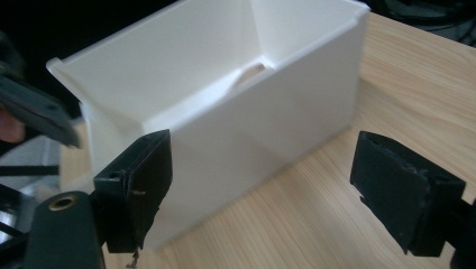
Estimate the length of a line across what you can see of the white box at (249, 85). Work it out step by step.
Physical size ≈ 27.8 cm
Edge pixels: (91, 159), (362, 34)
Apparent size = sqrt((362 - 91)^2 + (159 - 34)^2) = 298 px
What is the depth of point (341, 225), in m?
0.24
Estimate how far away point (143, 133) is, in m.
0.39
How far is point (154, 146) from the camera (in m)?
0.07
